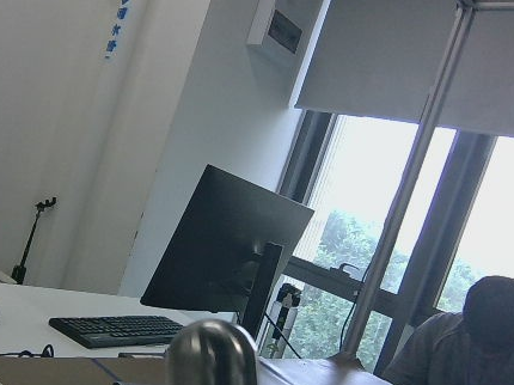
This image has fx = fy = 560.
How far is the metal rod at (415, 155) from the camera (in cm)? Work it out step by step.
True size ≈ 88.7 cm
Edge pixels: (347, 355), (467, 7)
Apparent size = √((467 - 347)² + (355 - 7)²) = 368 px
Depth = focal length × true size / apparent size = 560 × 88.7 / 368 = 135.0 cm
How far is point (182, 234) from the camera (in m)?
1.123
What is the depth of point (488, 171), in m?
2.562
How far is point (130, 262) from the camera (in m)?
2.547
